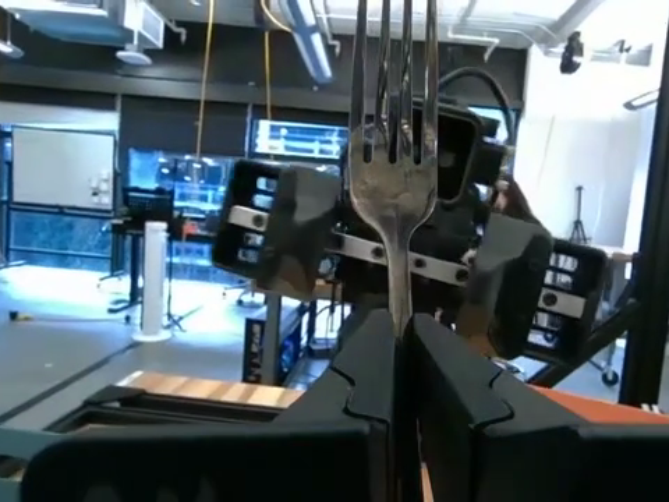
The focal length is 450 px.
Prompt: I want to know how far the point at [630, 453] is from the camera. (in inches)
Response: 1.3 in

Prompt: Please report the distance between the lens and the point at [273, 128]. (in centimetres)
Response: 448.9 cm

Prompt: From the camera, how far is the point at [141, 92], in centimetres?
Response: 449.4 cm

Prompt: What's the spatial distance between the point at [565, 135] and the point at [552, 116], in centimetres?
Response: 22.6 cm

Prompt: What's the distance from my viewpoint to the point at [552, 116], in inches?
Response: 164.6 in

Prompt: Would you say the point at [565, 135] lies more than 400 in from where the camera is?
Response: nope

